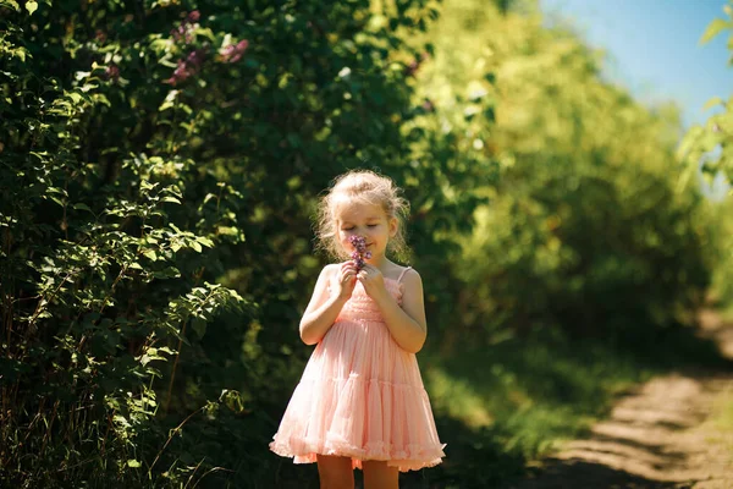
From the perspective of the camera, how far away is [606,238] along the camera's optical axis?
11.4m

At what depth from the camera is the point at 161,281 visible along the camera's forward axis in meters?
4.25

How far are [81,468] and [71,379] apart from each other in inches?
13.9

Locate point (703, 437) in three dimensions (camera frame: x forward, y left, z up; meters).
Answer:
(6.56, -2.57, -1.47)

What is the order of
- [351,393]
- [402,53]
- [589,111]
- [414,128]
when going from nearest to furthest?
[351,393], [414,128], [402,53], [589,111]

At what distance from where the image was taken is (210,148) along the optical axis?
494 cm

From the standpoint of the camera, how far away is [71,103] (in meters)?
3.57

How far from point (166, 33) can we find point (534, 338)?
7.59 meters

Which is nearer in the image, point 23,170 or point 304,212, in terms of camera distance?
point 23,170

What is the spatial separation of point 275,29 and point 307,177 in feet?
2.95

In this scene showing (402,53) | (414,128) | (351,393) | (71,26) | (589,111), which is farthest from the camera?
(589,111)

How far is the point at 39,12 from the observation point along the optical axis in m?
4.32

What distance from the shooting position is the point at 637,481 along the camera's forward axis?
16.8 ft

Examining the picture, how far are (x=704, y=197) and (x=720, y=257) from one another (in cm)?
91

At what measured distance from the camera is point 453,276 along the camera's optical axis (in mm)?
9969

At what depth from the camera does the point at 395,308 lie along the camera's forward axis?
3.24 metres

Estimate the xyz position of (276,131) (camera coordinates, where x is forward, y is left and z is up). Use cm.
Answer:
(486, 51, 64)

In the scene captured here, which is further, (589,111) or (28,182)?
(589,111)

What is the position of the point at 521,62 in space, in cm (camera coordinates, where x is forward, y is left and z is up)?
(1062, -191, 224)

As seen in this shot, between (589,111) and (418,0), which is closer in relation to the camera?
(418,0)

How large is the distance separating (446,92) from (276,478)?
3.48 m

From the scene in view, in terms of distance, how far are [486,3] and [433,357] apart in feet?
17.6

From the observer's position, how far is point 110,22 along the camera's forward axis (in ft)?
15.9
